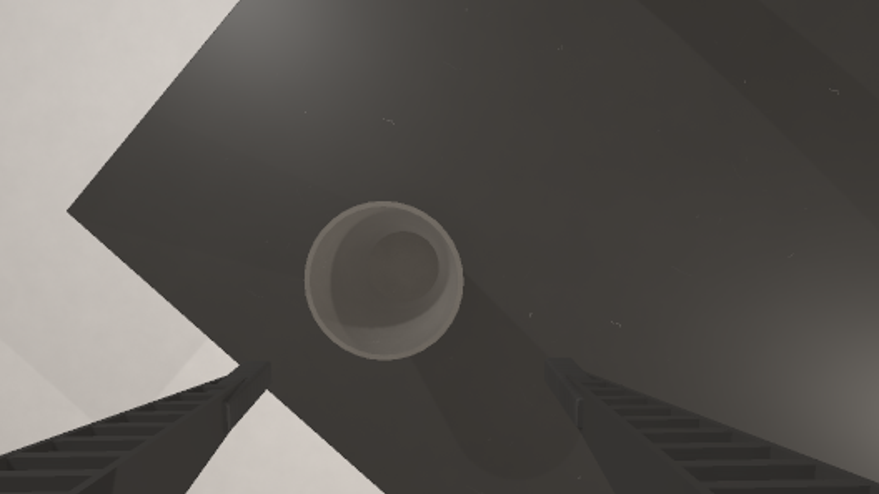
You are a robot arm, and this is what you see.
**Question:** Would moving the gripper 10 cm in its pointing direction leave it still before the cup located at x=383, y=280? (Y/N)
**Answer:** Y

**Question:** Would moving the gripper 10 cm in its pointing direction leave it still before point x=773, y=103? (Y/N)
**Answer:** Y

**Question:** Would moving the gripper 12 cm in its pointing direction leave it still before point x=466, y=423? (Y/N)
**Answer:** Y

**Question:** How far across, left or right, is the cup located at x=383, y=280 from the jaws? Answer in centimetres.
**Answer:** 2.9 cm left or so.

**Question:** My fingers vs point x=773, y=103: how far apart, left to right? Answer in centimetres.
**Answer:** My estimate is 27.5 cm right.

